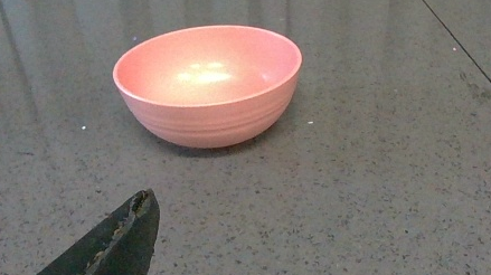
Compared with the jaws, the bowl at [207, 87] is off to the left.
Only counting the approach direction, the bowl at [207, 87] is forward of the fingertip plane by 10.2 inches.
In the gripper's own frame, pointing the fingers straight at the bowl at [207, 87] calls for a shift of 3.1 inches to the left and 4.4 inches down.
